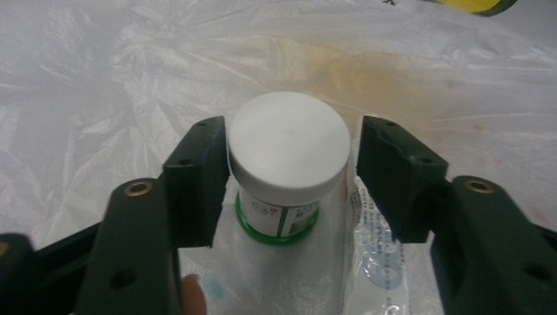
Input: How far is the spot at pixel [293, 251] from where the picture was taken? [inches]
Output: 4.8 in.
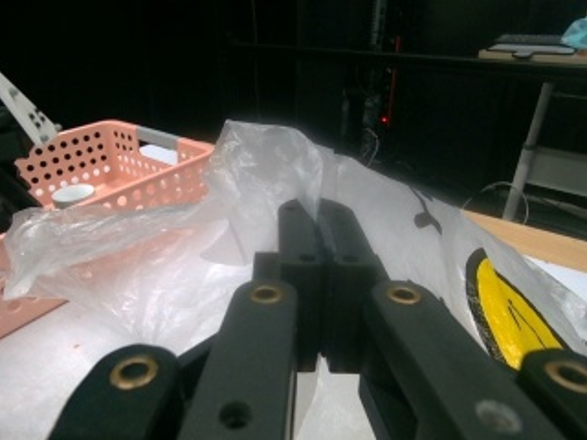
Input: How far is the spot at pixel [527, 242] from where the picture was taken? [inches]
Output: 16.5 in.
